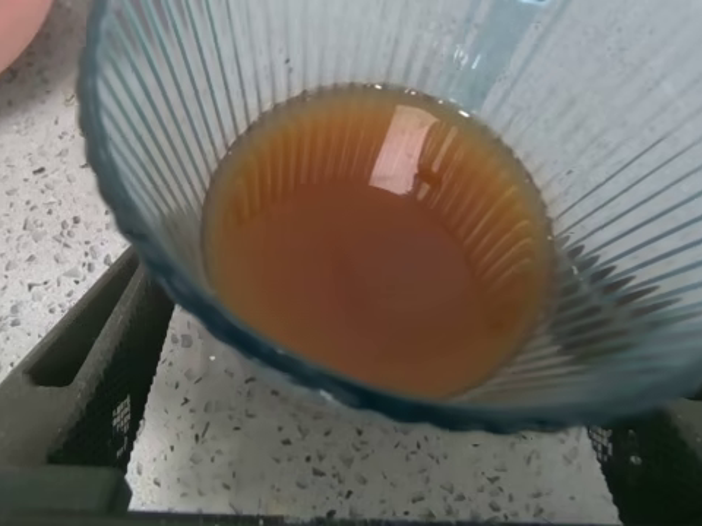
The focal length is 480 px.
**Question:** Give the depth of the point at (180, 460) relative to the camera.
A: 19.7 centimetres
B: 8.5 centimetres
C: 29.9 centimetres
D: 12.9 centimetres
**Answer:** D

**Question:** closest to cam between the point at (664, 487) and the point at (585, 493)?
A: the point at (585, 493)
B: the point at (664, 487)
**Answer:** B

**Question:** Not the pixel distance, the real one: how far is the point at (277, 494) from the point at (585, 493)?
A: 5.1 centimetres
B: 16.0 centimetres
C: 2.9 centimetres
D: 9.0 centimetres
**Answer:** D

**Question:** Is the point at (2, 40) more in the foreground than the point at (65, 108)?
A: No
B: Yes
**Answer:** B

